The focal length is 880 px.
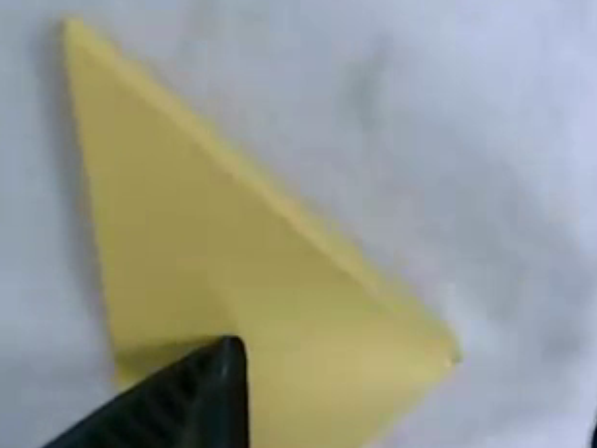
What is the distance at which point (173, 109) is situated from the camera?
0.408ft

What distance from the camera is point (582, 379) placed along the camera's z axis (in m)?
0.136

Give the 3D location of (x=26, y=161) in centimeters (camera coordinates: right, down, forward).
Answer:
(-4.2, -1.0, 13.4)

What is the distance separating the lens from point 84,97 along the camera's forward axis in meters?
0.122

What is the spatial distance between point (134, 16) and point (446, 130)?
0.048m

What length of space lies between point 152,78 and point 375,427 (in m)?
0.063

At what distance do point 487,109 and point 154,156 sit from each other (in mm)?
47

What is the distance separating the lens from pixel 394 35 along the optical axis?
0.125 metres

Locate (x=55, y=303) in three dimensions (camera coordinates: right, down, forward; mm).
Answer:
(-41, 13, 146)

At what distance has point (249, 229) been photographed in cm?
12.7

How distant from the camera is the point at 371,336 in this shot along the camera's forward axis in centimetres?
13.1

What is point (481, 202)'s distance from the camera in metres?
0.126

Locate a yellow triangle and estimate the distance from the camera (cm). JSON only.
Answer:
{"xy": [212, 249], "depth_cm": 12.8}

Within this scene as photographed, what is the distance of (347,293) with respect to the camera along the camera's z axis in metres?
0.128
